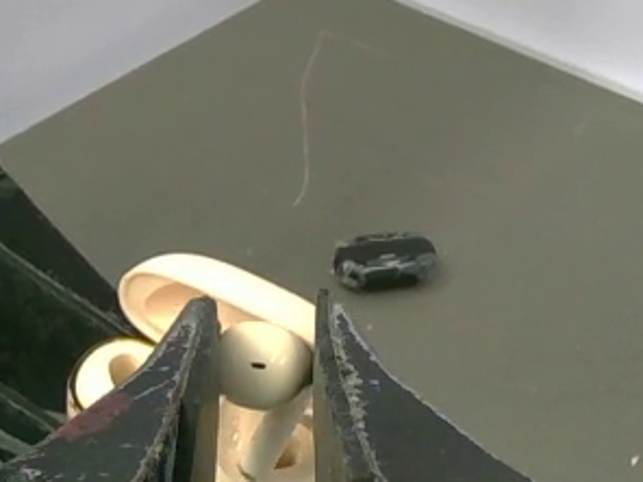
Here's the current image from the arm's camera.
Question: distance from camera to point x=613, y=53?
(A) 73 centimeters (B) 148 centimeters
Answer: (A)

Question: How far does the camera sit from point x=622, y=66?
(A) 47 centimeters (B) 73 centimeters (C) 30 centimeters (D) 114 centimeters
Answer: (B)

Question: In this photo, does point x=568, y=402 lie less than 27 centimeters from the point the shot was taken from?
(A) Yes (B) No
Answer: (B)

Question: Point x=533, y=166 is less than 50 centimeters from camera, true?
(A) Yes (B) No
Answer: (B)

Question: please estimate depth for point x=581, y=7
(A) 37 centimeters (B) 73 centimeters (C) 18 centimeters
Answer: (B)

